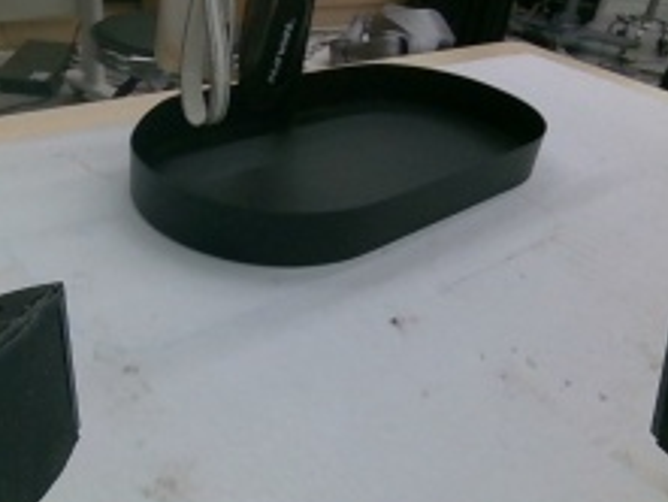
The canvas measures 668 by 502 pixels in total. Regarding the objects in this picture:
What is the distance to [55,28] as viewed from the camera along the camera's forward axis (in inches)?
94.59

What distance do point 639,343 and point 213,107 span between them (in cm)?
23.6

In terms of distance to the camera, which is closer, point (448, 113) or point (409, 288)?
point (409, 288)

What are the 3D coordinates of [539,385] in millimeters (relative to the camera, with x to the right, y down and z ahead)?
(82, 54, 266)

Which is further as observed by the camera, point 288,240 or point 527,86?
point 527,86

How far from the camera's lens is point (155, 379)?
0.770ft

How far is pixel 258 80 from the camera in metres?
0.414

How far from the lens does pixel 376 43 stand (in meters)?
2.453

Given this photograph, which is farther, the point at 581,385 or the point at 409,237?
the point at 409,237

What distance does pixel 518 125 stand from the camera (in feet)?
1.598

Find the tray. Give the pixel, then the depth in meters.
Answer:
(340, 228), 0.309 meters

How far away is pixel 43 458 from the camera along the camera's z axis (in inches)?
3.25

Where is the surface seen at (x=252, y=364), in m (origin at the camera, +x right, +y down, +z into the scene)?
(-0.032, 0.044, 0.249)

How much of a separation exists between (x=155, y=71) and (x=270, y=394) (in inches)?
42.08

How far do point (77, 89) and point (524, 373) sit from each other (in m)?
2.134

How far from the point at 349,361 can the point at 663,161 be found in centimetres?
36.7

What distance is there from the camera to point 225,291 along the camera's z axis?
28.6cm

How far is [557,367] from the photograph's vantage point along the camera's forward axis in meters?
0.278
